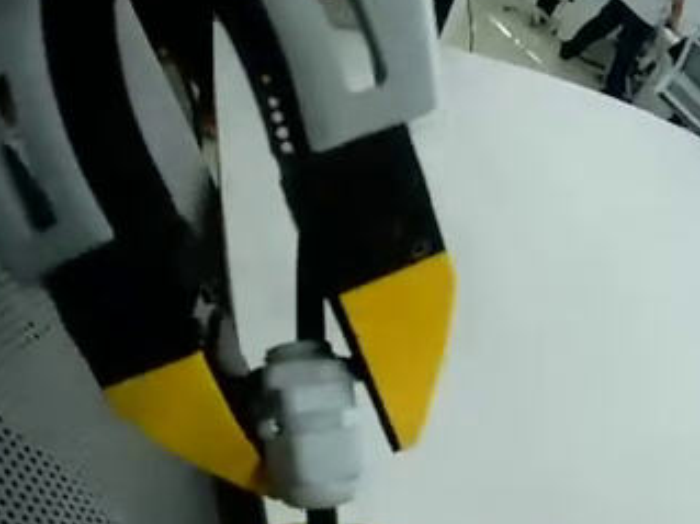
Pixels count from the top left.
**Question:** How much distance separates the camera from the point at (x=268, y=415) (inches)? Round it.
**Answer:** 3

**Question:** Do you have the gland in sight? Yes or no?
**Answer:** yes

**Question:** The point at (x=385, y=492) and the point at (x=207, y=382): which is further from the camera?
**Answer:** point at (x=385, y=492)

